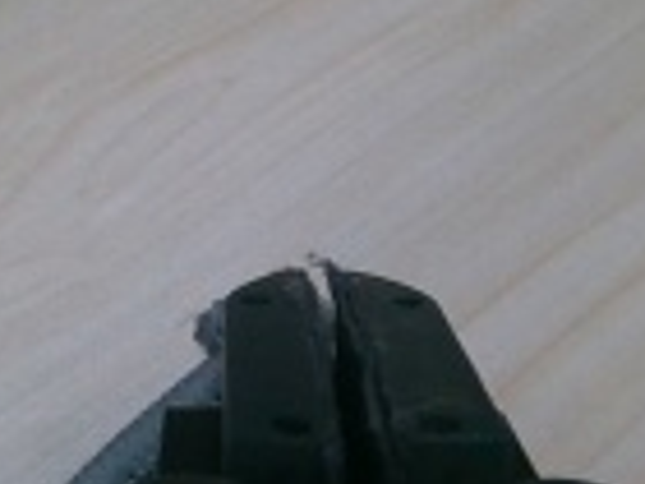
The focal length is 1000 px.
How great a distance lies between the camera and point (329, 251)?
178mm

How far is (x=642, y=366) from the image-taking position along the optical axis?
0.559 ft

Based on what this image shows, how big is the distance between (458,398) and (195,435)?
0.024 m

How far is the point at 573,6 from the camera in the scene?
20.4 cm

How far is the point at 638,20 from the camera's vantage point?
8.00 inches

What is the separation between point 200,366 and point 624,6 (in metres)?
0.111

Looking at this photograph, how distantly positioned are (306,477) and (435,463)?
1.1 centimetres

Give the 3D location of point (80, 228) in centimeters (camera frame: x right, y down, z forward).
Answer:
(-4.4, -0.2, 17.9)

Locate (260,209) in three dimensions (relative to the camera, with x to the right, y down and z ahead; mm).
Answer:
(-12, -6, 181)

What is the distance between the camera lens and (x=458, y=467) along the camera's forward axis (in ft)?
0.274

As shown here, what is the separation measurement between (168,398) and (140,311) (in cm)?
2.0

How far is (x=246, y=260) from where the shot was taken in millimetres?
177

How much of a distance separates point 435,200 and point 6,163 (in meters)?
0.079

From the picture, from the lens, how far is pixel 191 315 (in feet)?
0.563

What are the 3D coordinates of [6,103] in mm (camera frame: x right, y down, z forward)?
(-61, -26, 190)

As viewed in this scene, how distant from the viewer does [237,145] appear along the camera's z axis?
18.7 cm

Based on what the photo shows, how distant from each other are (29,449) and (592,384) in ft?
0.307

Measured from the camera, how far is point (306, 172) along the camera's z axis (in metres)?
0.185
